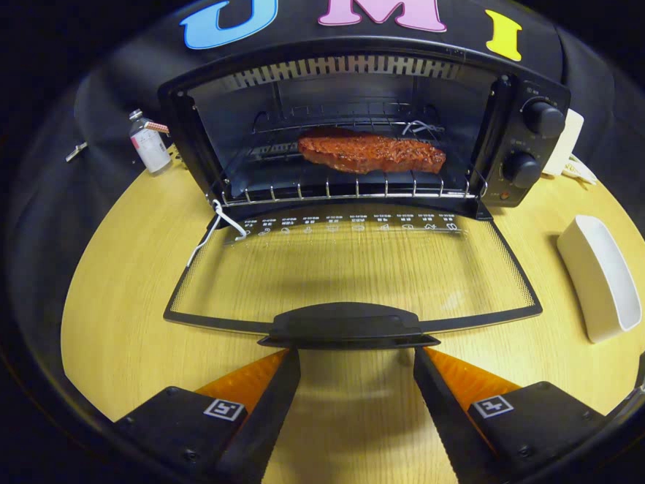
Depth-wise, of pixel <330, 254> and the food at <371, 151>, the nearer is the food at <371, 151>.
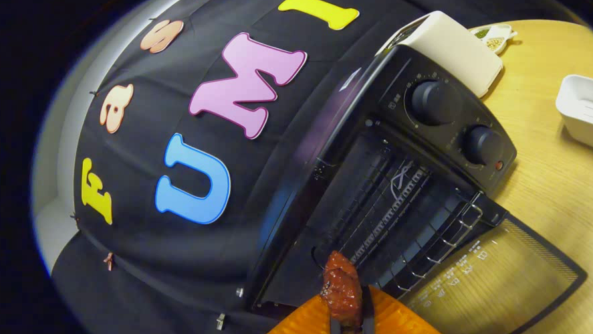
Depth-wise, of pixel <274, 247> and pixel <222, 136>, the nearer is pixel <274, 247>.
